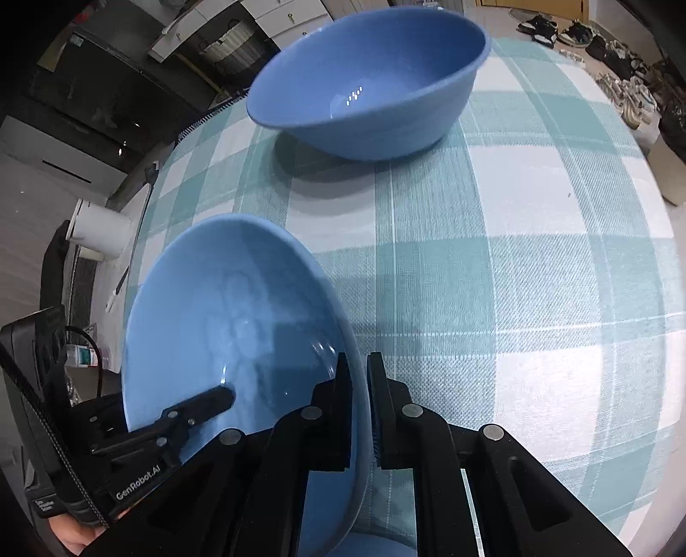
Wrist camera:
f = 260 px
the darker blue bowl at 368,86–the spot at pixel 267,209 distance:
146 mm.
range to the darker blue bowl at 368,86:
178 mm.
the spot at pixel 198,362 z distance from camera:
159 mm.
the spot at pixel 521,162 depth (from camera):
144 mm.
